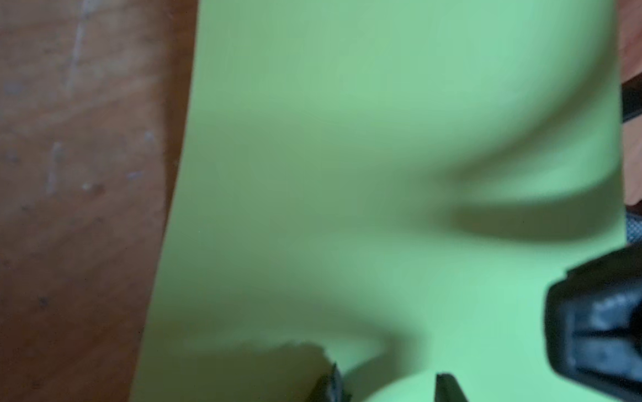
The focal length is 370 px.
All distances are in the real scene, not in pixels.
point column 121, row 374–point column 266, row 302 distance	1 inch
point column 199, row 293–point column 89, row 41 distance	2 inches
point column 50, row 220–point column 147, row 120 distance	1 inch
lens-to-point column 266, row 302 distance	4 inches
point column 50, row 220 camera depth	3 inches
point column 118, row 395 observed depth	3 inches
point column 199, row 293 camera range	3 inches
